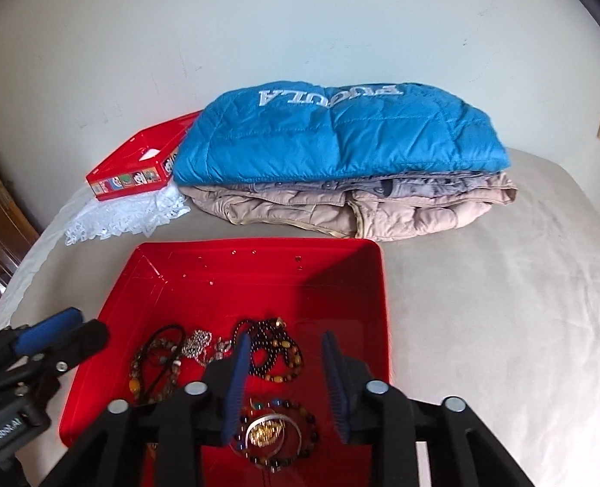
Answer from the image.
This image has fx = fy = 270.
Q: Compute the depth of the spot at 333,362 in camera coordinates. [m]
A: 0.092
Q: Of the spot at 73,365 and the spot at 124,321, which lies nearer to the camera?
A: spot at 73,365
Q: Assess if the small red box at 139,161 is at a larger distance from the camera than the red tray at 268,261.
A: Yep
Q: Please estimate how far the red tray at 268,261 lies from the folded blue jacket at 337,131. [m]
A: 0.181
